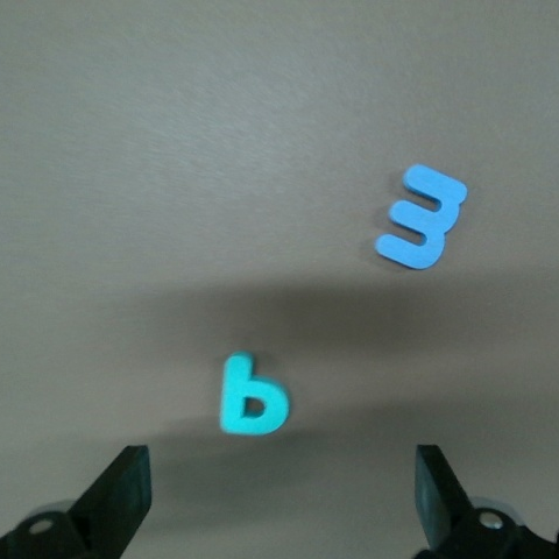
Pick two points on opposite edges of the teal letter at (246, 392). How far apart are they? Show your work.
Physical size ~ 2.5 cm
Edges: (223, 391), (287, 396)
Apparent size = sqrt((287 - 223)**2 + (396 - 391)**2) = 64 px
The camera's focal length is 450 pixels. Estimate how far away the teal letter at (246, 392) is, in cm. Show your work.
Depth = focal length * physical size / apparent size = 450 * 2.5 / 64 = 17.6 cm
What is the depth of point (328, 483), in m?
0.188
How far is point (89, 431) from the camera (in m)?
0.180
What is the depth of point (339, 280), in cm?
17.8
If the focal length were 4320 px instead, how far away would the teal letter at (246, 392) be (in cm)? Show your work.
Depth = focal length * physical size / apparent size = 4320 * 2.5 / 64 = 168.8 cm
